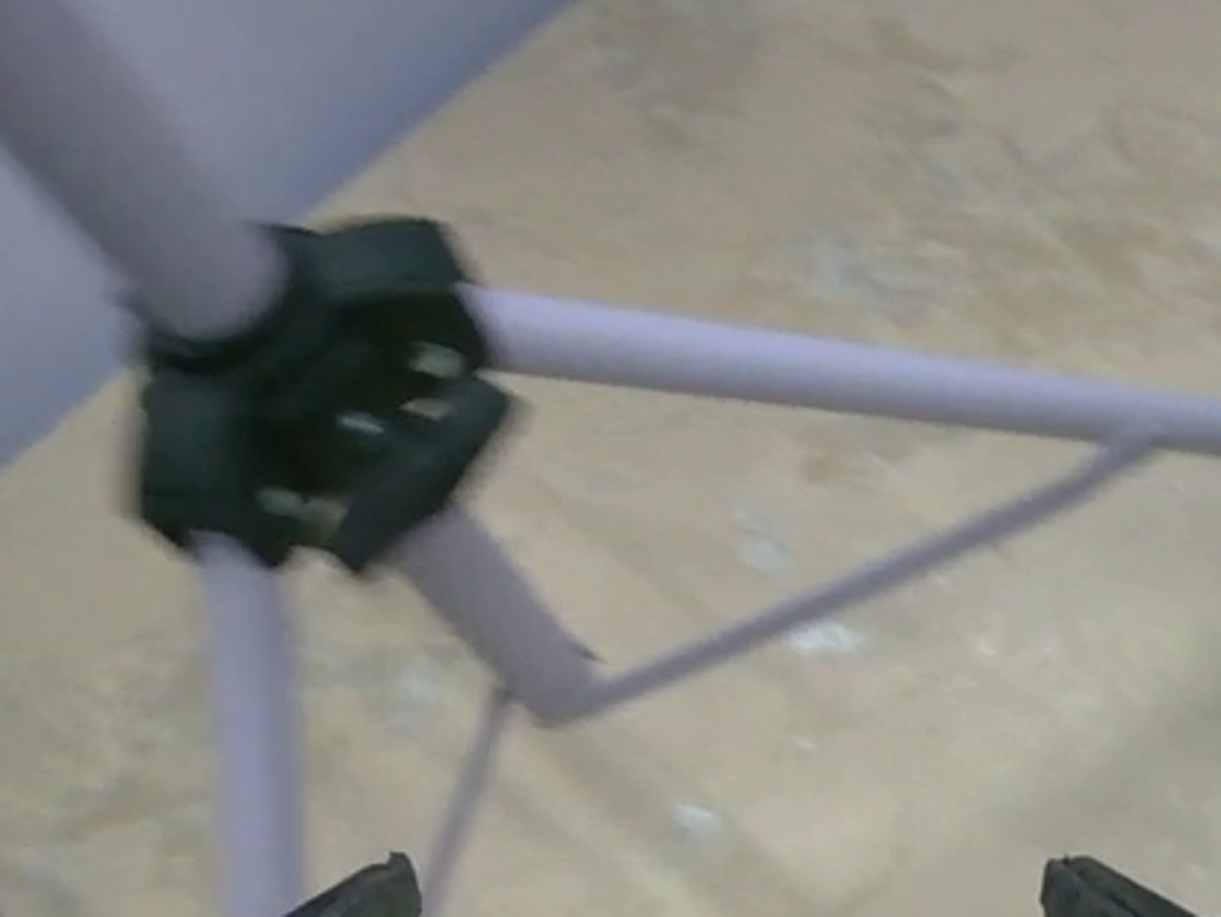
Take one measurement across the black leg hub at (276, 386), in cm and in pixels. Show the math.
Real span ≈ 5.0 cm
Edge pixels: (146, 378), (511, 403)
Span in pixels = √((511 - 146)² + (403 - 378)²) = 366 px
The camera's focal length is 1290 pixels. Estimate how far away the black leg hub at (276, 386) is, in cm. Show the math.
Depth = focal length · real span / span in pixels = 1290 · 5.0 / 366 = 17.6 cm
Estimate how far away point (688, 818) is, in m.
0.372
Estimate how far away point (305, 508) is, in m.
0.187
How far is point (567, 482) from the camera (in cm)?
44.5
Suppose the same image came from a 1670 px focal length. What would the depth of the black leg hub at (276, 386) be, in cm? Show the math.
Depth = focal length · real span / span in pixels = 1670 · 5.0 / 366 = 22.8 cm
